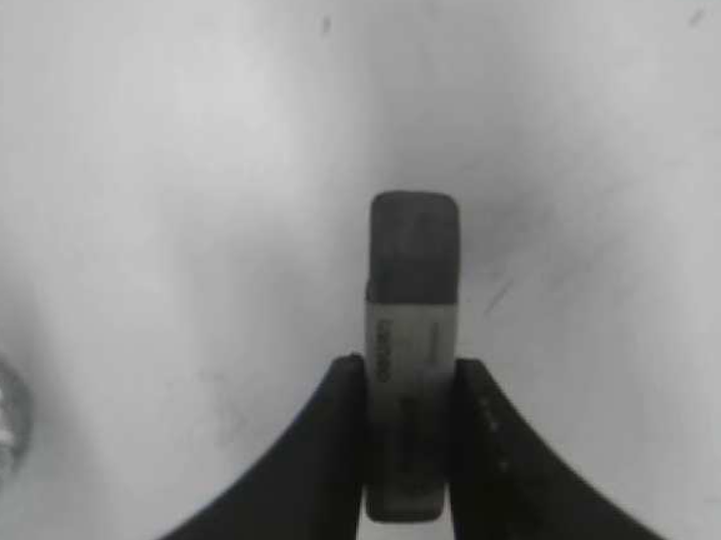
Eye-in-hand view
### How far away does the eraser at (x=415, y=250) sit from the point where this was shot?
Approximately 10.4 centimetres.

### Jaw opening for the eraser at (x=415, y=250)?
Just about 1.6 centimetres.

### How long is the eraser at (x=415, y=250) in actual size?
It comes to about 6.1 centimetres.

